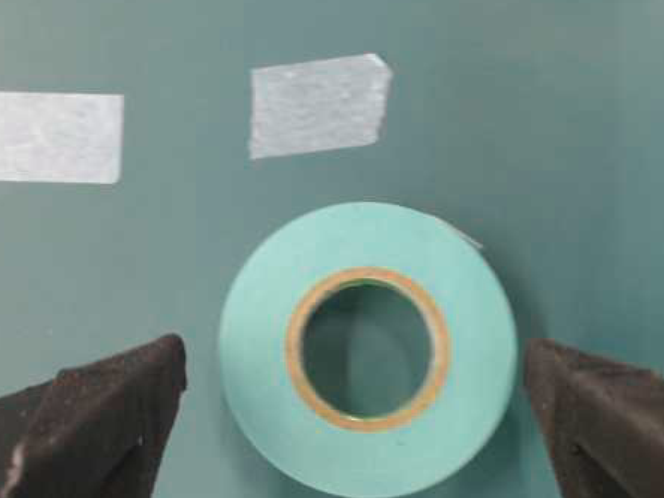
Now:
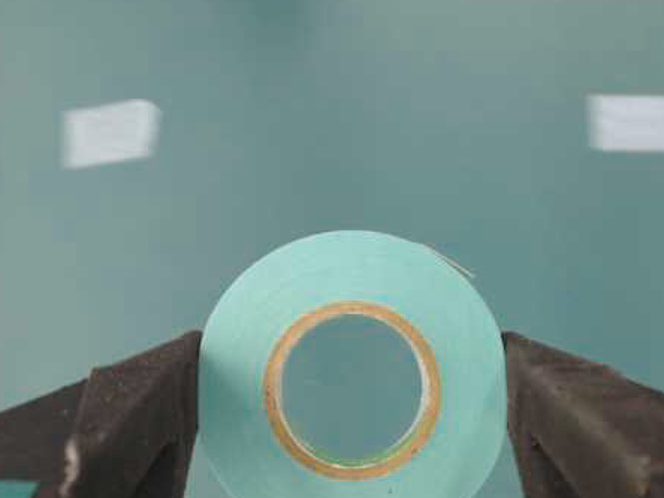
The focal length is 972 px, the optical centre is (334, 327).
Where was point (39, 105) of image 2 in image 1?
[211, 55]
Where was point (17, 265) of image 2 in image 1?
[162, 306]
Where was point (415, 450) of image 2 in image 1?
moved
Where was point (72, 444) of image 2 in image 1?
on the gripper
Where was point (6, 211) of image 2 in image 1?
[151, 220]
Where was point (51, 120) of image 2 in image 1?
[228, 80]
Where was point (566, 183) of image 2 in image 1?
out of view
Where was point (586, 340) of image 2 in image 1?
out of view
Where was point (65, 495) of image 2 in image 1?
on the gripper
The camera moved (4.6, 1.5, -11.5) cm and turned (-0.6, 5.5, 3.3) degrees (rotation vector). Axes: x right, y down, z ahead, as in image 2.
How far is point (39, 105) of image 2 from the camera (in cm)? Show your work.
In image 1: (211, 55)
Lens distortion: small
Without the rotation = (211, 55) rotated by (0.6, -5.5, -3.3) degrees = (98, 49)
Parallax in x = 98 - 39 = 59 px
Pixels from centre = 98 - 334 = -236 px
Depth = (focal length * move right - pixels from centre * move ahead) / parallax = (972 * 4.6 - (-236) * (-11.5)) / 59 = (4471.2 - 2714) / 59 = 1757.2 / 59 = 29.8 cm
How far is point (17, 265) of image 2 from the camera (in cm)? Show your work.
In image 1: (162, 306)
Lens distortion: small
Without the rotation = (162, 306) rotated by (0.6, -5.5, -3.3) degrees = (63, 308)
Parallax in x = 63 - 17 = 46 px
Pixels from centre = 63 - 334 = -271 px
Depth = (focal length * move right - pixels from centre * move ahead) / parallax = (972 * 4.6 - (-271) * (-11.5)) / 46 = (4471.2 - 3116.5) / 46 = 1354.7 / 46 = 29.4 cm
